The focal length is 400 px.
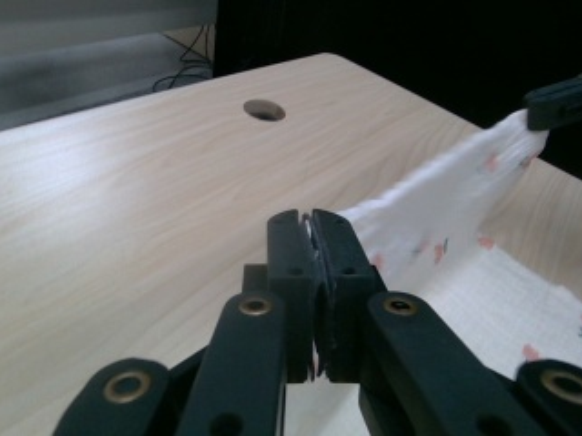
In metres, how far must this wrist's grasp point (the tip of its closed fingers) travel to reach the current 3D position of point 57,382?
0.166

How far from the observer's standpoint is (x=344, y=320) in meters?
0.073

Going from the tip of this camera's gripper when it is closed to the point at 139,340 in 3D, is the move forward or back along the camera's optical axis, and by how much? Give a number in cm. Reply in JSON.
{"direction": "forward", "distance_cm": 10.7}

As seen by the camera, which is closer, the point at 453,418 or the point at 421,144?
the point at 453,418

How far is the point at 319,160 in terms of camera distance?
39.8 centimetres

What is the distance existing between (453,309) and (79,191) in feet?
0.965

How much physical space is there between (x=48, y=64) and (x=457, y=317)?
1750 millimetres

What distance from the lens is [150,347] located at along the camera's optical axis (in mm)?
218

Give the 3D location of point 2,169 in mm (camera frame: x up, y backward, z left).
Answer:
(37, -288, 223)

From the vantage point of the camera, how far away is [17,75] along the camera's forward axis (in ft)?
4.594

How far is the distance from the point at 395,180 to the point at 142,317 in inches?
10.99

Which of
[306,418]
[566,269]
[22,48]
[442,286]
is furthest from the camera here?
[22,48]

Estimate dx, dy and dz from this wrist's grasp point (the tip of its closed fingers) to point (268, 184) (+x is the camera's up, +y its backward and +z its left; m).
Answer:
(0.036, -0.238, 0.024)

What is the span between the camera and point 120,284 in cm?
24.3

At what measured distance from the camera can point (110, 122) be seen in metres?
0.364

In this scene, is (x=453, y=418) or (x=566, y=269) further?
(x=566, y=269)

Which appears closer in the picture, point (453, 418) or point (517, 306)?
point (453, 418)

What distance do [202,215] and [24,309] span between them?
134mm

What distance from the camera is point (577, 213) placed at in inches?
17.46

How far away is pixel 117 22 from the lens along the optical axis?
4.557 feet

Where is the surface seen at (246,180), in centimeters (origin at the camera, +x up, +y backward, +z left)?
(3.3, -34.8, 4.0)

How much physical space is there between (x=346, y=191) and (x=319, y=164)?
4.4 centimetres

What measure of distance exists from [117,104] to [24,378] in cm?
28.3

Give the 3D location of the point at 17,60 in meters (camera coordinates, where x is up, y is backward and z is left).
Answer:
(0.593, -1.406, 1.030)

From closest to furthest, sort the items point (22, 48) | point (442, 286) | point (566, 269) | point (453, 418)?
point (453, 418)
point (442, 286)
point (566, 269)
point (22, 48)

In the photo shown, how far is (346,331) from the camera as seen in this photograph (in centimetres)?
7.3

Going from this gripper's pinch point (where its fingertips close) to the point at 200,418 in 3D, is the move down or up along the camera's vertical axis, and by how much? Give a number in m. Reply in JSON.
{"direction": "down", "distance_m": 0.017}
